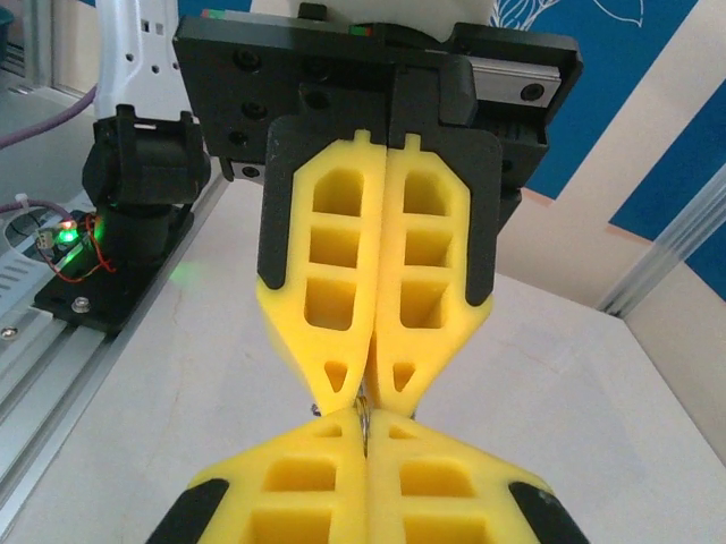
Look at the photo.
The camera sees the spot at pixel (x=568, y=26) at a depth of 58.3 centimetres.
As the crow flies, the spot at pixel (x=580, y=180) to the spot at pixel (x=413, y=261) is 70.4 centimetres.
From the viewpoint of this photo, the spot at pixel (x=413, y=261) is 10.4 centimetres away.
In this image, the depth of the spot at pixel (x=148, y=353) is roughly 35.8 centimetres.
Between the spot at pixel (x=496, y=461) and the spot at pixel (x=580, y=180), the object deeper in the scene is the spot at pixel (x=580, y=180).
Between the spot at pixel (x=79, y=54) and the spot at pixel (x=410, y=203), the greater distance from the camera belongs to the spot at pixel (x=79, y=54).
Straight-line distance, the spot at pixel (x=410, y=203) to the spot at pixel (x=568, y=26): 62.6 centimetres.
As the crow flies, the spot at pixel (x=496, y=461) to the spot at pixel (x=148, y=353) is 35.0 centimetres.
